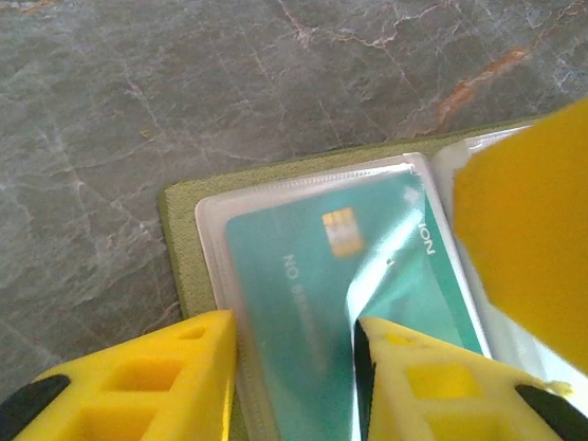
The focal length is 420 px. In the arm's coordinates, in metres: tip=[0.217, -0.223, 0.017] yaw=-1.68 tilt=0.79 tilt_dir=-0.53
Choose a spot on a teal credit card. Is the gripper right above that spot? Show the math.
Teal credit card: pixel (325, 260)
Going straight down, the gripper lands at: (295, 341)
Offset right in the image ≈ 0.007 m
Offset up in the image ≈ 0.019 m
Image right, in the arm's axes = (cos(yaw), sin(yaw)) = (cos(-1.68), sin(-1.68)) = (-0.109, -0.994)
Image up, in the arm's axes = (-sin(yaw), cos(yaw)) = (0.994, -0.109)
Move = offset right · image right + offset up · image up = 0.007 · (-0.109, -0.994) + 0.019 · (0.994, -0.109) = (0.018, -0.009) m
Goal = tip + move = (0.217, -0.223) + (0.018, -0.009) = (0.235, -0.232) m
Length of the move = √(0.018² + (-0.009)²) = 0.02012 m
Lined up (within 0.02 m)? 0.02012 ≥ 0.02, so no
